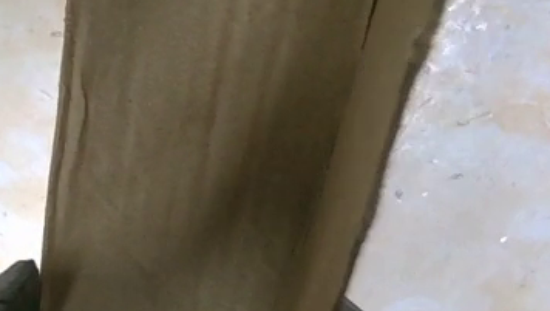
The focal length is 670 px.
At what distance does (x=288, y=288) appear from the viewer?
124 mm

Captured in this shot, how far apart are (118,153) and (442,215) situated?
0.133 m

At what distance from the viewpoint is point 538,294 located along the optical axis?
23.2cm

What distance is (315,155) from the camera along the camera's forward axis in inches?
4.55

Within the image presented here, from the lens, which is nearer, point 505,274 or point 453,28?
point 453,28

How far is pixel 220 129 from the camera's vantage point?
116 millimetres

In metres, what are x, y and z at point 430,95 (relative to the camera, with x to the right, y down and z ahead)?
(0.045, -0.018, 0.208)

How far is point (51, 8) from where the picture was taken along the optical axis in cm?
19.8

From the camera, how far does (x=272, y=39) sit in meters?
0.111

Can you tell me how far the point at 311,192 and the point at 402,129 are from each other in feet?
0.329

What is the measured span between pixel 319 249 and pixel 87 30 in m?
0.056

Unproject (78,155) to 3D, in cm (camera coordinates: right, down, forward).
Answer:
(-3.6, 0.0, 11.9)

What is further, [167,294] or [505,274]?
[505,274]

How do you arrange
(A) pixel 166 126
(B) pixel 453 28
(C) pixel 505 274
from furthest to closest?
(C) pixel 505 274
(B) pixel 453 28
(A) pixel 166 126

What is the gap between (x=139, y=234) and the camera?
124mm

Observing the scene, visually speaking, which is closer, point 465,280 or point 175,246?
point 175,246

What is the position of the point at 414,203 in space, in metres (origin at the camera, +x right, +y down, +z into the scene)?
(0.043, 0.015, 0.220)

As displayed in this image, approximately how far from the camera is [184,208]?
12.1 cm

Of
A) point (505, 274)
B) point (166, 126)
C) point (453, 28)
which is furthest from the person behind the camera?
point (505, 274)

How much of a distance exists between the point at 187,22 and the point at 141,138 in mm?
22

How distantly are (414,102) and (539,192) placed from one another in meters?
0.049

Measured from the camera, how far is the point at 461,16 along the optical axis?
20.0cm

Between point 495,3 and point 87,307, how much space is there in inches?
5.54
